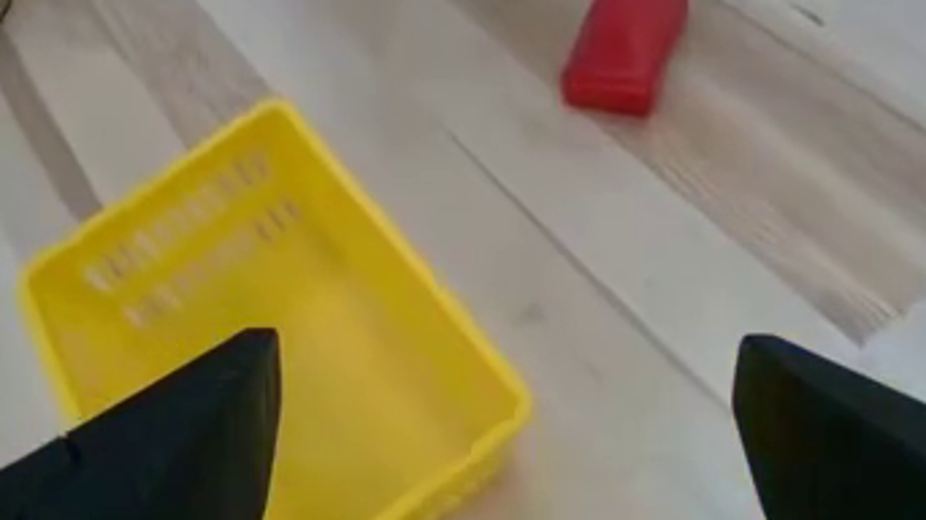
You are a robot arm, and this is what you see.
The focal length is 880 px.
(1) If an object at the centre and the yellow tray near x=245, y=245 were listed from left to right, would the yellow tray near x=245, y=245 be listed before or after the centre object?
Solution: Before.
(2) Is the pixel column number of the yellow tray near x=245, y=245 lower than that of the image's centre column?
Solution: Yes.
(3) Suppose the photo fades out column by column, beginning on the right. Is the red charger block near x=634, y=20 gone before the middle of the picture?
Solution: Yes.
